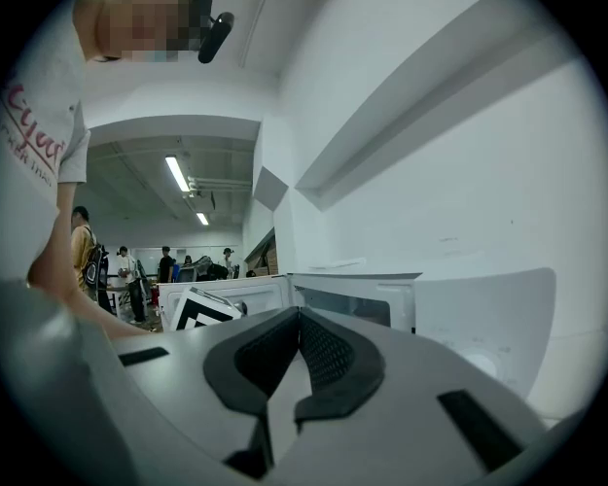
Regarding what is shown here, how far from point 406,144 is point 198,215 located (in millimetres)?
5623

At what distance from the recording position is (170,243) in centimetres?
450.7

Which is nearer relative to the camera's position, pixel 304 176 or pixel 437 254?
pixel 437 254

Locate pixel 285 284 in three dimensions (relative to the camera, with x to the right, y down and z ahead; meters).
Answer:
(-0.051, 0.114, 0.393)

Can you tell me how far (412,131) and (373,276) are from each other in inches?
20.40

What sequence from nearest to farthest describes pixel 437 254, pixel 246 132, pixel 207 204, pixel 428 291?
1. pixel 428 291
2. pixel 437 254
3. pixel 246 132
4. pixel 207 204

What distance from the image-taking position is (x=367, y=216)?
572mm

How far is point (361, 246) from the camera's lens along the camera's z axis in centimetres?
61.2

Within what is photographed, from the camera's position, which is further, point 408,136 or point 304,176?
point 304,176

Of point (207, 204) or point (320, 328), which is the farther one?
point (207, 204)

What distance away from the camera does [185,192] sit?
2782mm

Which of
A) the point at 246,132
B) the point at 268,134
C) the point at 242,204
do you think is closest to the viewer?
the point at 268,134

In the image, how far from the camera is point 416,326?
0.089 m

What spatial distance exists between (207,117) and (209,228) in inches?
210.56

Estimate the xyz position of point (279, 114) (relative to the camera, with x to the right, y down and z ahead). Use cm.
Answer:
(-20.9, -110.4, 99.8)

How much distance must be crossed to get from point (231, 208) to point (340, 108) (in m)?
4.981

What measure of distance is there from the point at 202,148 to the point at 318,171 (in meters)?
2.700

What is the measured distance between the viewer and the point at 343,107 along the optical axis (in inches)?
15.66

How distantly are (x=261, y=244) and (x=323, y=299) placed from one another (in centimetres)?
206.3

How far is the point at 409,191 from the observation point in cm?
40.0

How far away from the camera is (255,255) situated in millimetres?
3530

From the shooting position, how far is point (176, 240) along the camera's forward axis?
4612 millimetres

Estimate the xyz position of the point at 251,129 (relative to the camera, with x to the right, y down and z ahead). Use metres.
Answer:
(-0.433, -0.929, 0.980)
